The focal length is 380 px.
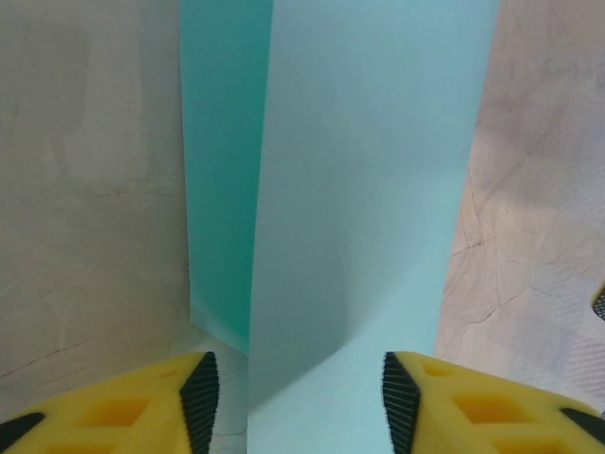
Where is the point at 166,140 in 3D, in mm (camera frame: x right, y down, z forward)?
(-29, -18, 81)

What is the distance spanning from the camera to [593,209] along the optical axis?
10.31 inches

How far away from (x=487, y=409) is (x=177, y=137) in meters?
0.08

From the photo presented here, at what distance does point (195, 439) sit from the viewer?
0.07 meters

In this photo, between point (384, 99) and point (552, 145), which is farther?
point (552, 145)

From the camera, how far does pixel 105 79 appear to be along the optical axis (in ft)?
0.23

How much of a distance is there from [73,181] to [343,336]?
0.08m

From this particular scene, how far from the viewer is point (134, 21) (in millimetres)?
72

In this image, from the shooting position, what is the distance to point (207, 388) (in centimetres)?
8.3

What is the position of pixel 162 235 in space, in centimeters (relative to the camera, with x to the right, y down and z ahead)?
(-3.2, 0.2, 8.7)

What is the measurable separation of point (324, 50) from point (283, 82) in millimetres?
13

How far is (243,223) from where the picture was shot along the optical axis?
7.7 cm

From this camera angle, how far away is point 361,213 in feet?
0.32

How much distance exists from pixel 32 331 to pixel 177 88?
58 millimetres

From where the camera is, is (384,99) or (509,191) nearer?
(384,99)

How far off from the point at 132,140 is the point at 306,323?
0.06m

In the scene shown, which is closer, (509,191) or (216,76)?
(216,76)

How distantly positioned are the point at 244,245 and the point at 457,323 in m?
0.15

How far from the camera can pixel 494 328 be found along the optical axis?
8.59 inches

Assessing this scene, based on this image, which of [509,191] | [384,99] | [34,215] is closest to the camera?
[34,215]

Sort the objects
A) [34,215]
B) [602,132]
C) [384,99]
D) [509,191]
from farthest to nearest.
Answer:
[602,132] > [509,191] > [384,99] > [34,215]

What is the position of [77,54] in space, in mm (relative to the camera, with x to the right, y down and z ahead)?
(-41, -31, 68)

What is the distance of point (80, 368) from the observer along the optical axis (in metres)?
0.08
